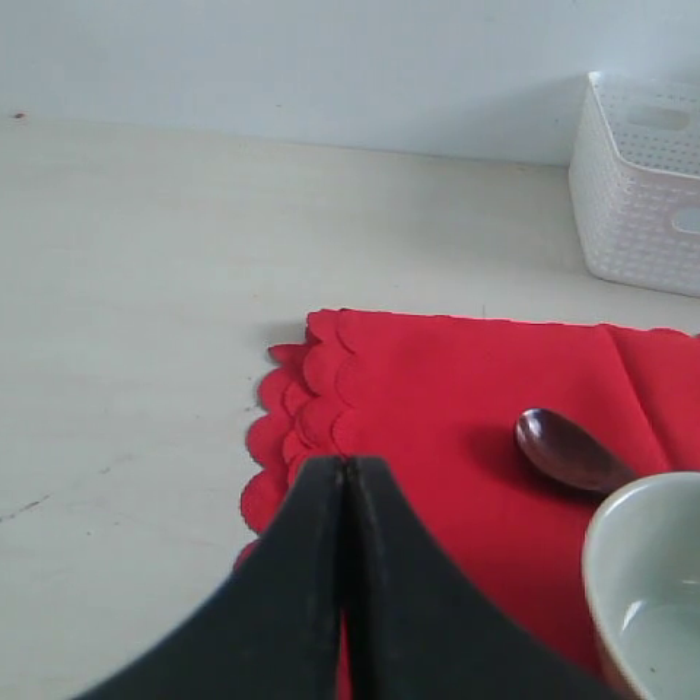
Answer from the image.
If you want to line up with the basket at (x=689, y=178), is it a left or a right move?
A: left
B: right
B
The basket at (x=689, y=178) — how far ahead of the fingertips along the approach axis?
A: 73 centimeters
B: 35 centimeters
B
